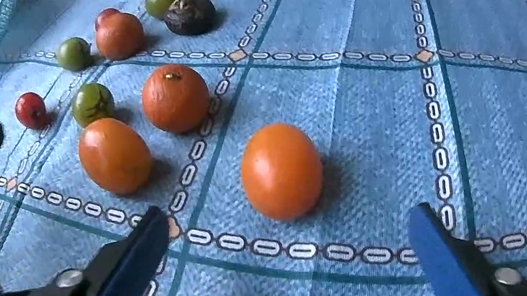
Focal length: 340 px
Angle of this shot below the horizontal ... 52 deg
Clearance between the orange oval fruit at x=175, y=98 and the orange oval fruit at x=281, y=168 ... 4.4 centimeters
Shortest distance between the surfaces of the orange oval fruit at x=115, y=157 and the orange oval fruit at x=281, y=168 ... 4.9 centimeters
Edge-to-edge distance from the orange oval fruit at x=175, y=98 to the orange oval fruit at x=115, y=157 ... 1.7 centimeters
